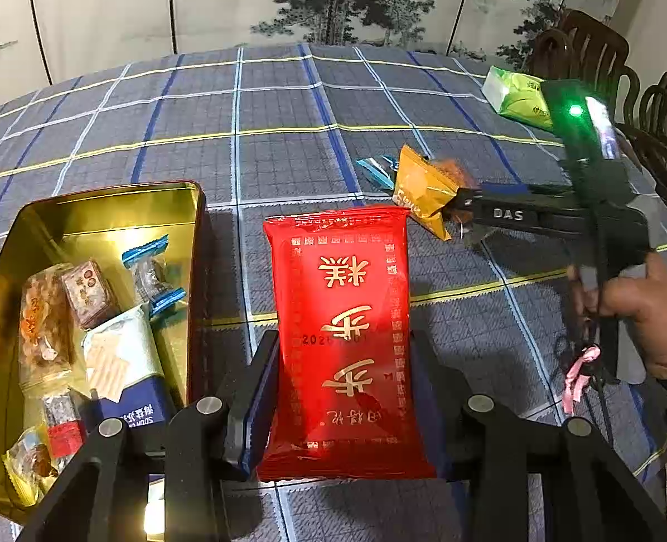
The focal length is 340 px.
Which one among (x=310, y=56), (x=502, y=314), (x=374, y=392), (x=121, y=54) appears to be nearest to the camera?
(x=374, y=392)

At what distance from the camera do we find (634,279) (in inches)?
5.74

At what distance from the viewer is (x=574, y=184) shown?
0.168 meters

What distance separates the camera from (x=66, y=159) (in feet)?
0.984

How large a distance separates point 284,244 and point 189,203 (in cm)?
15.7

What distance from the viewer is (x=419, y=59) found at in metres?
0.532

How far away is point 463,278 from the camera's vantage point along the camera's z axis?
0.866ft

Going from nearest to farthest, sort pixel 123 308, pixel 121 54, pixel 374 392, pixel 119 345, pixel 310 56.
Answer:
1. pixel 374 392
2. pixel 119 345
3. pixel 123 308
4. pixel 310 56
5. pixel 121 54

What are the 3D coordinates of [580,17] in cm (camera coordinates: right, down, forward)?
(101.4, -103.2, 83.4)

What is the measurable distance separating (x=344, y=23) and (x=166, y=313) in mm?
1061

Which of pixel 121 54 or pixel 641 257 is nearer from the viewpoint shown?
pixel 641 257

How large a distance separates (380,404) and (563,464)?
5.9cm

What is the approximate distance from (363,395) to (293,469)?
0.034 m

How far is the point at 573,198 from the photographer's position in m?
0.173

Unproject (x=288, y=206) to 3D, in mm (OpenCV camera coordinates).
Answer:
(-39, -55, 288)

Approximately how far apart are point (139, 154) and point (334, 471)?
0.351 meters

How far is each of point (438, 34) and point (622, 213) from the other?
1202mm

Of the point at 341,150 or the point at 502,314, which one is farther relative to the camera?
the point at 341,150

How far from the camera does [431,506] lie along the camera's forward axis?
6.56 inches

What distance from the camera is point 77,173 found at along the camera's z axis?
0.946 ft

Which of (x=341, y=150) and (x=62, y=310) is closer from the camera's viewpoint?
(x=62, y=310)

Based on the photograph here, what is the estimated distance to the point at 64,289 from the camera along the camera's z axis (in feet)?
0.654

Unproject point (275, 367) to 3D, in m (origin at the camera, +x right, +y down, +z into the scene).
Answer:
(-0.018, 0.030, 0.103)
